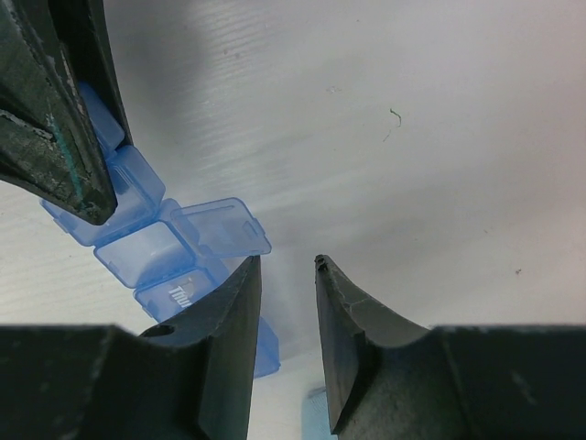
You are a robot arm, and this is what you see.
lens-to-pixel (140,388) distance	40 mm
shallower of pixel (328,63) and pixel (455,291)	pixel (328,63)
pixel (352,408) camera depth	70 mm
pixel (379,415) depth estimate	55 mm
